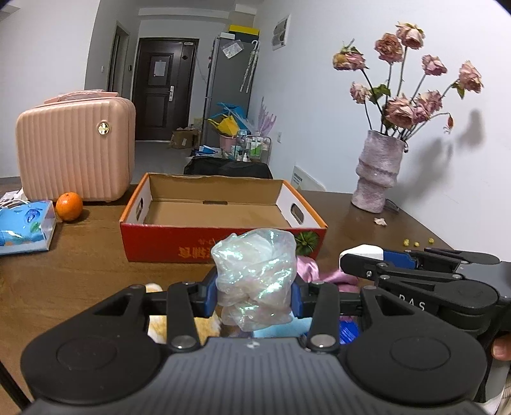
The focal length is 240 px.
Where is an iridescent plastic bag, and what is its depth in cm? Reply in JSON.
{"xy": [256, 264], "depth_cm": 12.7}
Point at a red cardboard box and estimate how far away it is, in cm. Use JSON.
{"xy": [206, 211], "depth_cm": 52.7}
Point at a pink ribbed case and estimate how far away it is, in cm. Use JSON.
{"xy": [64, 154], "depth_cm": 38.5}
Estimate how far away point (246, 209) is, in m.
0.56
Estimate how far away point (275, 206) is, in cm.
60.3
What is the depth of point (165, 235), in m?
0.33
